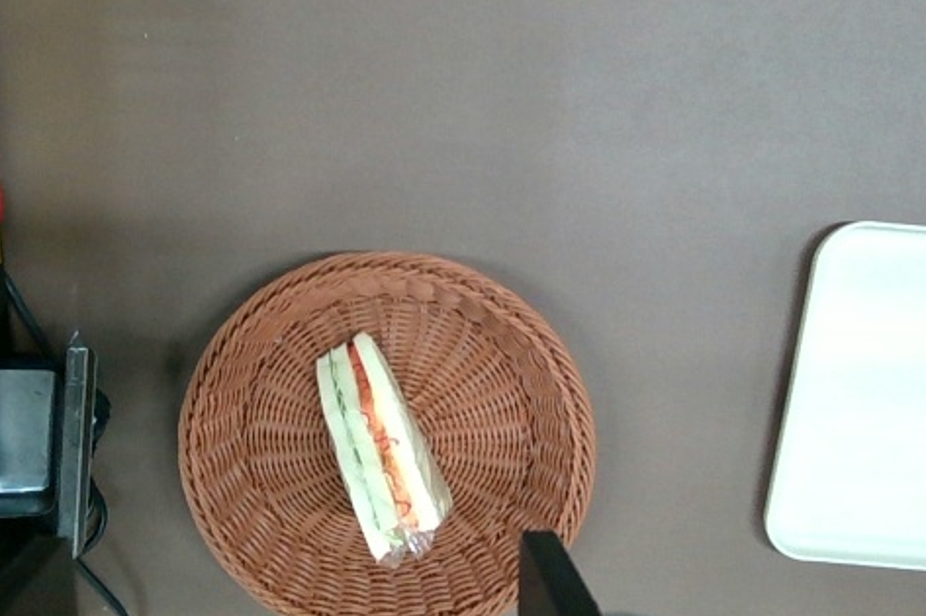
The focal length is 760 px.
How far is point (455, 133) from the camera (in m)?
0.545
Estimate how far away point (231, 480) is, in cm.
56.8
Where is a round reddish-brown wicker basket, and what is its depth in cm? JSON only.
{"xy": [490, 378], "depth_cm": 56.1}
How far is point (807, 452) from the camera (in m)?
0.578
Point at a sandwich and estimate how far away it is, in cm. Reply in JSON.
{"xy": [402, 499], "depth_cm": 47.3}
